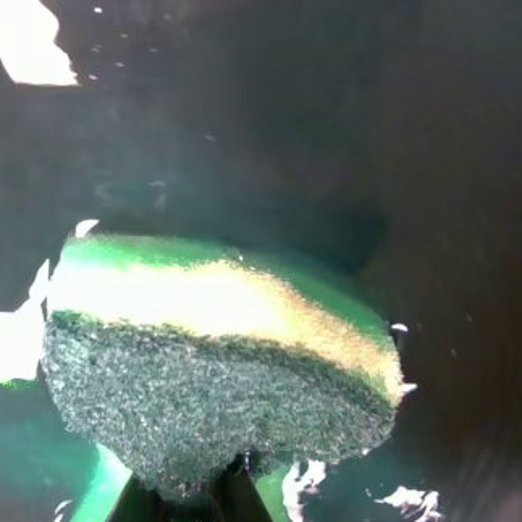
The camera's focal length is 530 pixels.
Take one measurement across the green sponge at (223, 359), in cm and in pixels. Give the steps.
Real size ≈ 3.4 cm
Edge pixels: (215, 474), (232, 250)
Size in pixels = √((232 - 215)² + (474 - 250)²) = 225 px
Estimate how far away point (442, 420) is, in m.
0.100
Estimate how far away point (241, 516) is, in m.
0.069
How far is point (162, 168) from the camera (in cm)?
8.5
